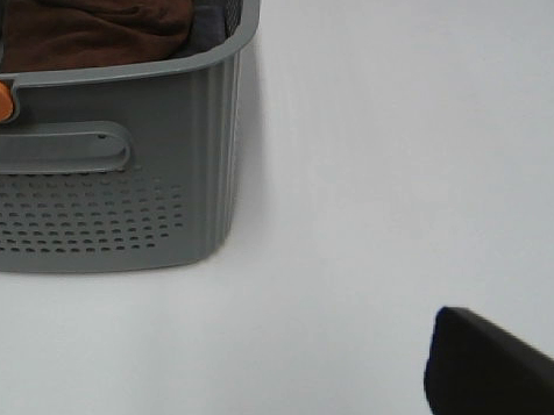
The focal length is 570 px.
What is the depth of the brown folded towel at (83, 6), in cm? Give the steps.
Real size ~ 17.9 cm
Edge pixels: (6, 6), (193, 6)
Size in the image = 193 - 6 = 187 px
Distance from the camera = focal length * real size / size in the image = 570 * 17.9 / 187 = 54.6 cm
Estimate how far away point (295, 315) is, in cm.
38.5
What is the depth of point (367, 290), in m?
0.395
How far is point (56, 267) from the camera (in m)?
0.399
